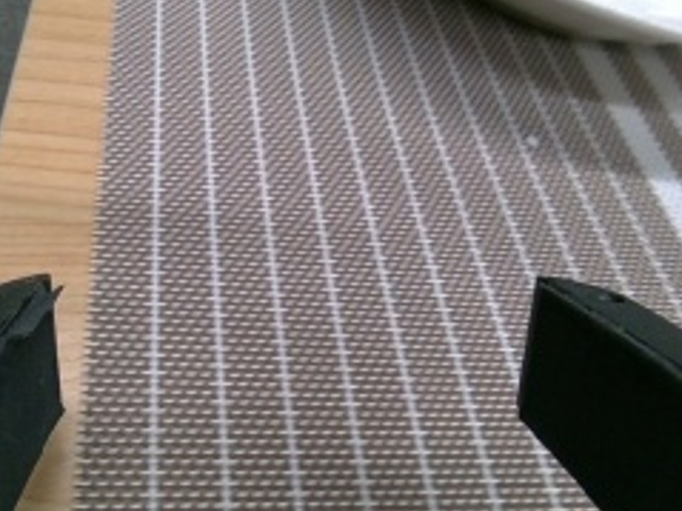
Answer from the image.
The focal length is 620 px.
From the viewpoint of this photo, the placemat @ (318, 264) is 14cm away.
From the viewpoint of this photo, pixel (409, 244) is 15cm away.
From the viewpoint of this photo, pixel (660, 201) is 19cm away.
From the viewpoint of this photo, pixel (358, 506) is 11cm away.
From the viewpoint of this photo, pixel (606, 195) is 18cm away.
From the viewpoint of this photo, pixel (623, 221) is 18cm away.
